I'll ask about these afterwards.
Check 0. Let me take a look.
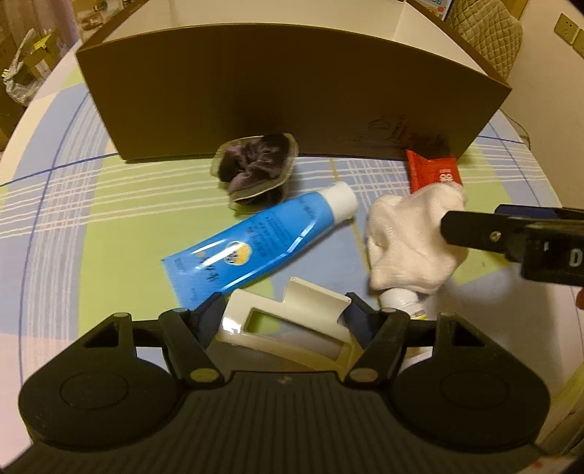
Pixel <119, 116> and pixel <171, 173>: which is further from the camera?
pixel <171, 173>
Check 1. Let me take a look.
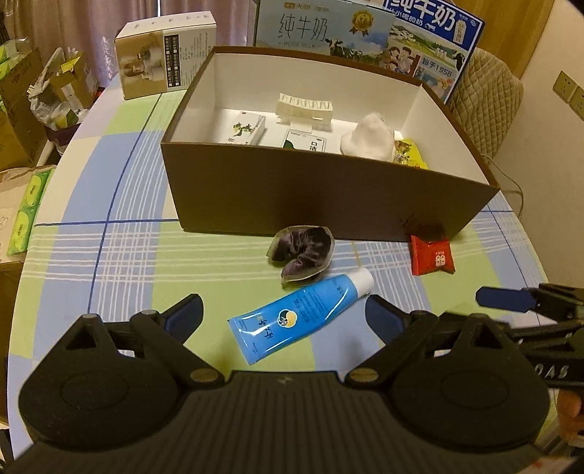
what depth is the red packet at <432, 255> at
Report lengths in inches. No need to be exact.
11
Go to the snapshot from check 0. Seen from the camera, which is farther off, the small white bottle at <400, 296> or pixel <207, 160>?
pixel <207, 160>
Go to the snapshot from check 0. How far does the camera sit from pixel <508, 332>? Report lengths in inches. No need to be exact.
7
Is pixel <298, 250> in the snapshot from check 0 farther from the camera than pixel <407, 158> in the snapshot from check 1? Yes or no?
no
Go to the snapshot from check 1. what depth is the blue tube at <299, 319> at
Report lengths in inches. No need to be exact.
9
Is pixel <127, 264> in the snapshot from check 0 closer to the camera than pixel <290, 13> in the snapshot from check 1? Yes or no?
yes
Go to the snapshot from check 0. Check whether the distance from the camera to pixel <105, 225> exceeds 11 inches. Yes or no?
no
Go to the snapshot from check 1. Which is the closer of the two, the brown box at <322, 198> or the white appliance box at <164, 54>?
brown box
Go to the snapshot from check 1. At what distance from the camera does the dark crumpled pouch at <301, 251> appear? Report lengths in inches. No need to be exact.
10
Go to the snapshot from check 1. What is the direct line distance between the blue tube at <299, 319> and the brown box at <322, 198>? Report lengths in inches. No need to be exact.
4
